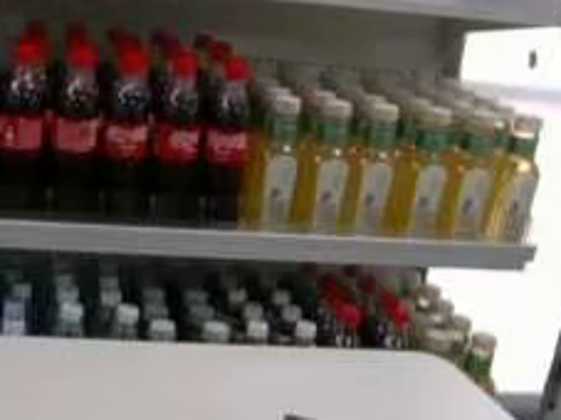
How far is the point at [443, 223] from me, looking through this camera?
I'd say 1.283 meters.
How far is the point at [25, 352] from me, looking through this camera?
I'd say 0.555 meters.
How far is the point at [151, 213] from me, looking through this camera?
I'd say 1.148 meters.
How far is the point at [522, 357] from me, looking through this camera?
I'd say 2.048 meters.
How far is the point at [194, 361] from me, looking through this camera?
I'd say 0.590 meters.
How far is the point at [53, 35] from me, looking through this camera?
I'd say 1.329 meters.
